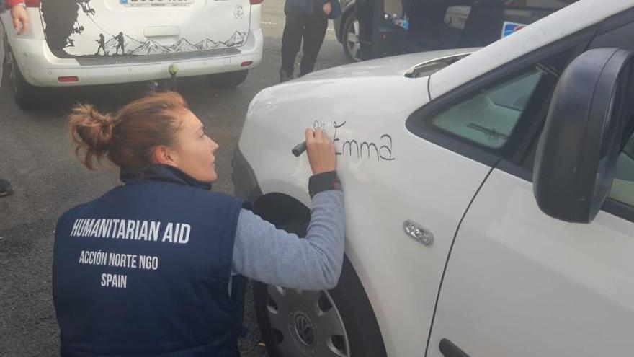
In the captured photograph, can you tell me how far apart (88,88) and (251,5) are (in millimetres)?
1900

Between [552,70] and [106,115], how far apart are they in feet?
4.00

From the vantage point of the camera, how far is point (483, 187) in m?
1.48

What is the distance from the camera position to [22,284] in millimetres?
2941

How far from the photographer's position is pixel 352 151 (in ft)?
5.99

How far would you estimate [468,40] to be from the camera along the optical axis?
4.09 metres

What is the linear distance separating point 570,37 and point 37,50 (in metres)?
4.03

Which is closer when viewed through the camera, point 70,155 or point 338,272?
point 338,272

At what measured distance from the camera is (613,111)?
122 centimetres

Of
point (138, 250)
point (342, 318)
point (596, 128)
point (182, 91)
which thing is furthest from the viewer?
point (182, 91)

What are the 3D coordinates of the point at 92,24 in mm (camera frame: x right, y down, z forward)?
(-1680, -1154, 4402)

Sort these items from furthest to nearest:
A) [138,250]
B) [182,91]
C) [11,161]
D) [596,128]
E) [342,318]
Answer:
[182,91]
[11,161]
[342,318]
[138,250]
[596,128]

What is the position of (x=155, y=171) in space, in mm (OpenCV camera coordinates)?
(-441, -20, 1609)

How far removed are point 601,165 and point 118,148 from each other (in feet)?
4.00

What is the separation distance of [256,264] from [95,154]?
59 cm

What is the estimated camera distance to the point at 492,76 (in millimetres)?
1568

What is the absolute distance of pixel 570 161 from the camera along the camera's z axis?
3.76ft

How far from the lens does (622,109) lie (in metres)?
1.29

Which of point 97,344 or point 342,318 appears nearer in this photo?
point 97,344

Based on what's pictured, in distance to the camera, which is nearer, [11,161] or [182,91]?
[11,161]

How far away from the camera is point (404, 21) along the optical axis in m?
4.76

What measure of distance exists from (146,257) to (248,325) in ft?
4.53

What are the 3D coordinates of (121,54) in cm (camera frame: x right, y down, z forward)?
(-154, -98, 463)
